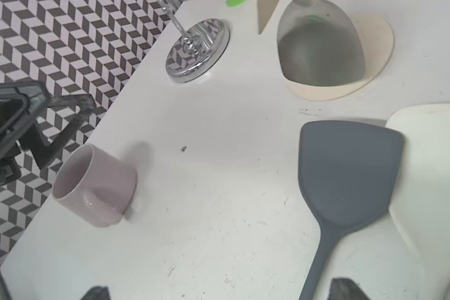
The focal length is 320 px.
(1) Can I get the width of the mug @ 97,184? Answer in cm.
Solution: 12.6
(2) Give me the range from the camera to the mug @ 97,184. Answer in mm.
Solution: 455
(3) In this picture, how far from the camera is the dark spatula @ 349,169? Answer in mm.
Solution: 287
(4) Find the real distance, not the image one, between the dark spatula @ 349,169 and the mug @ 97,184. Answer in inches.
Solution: 12.8
